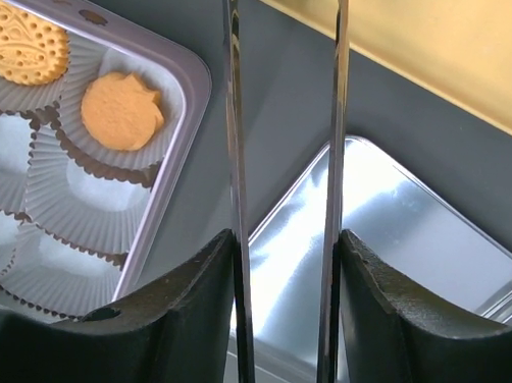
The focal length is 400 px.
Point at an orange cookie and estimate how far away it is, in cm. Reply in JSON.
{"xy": [120, 113], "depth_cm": 21.4}
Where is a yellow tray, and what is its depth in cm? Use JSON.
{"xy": [445, 13], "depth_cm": 21.5}
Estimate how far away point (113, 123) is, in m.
0.214
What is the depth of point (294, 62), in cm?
22.7
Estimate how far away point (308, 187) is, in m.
0.257
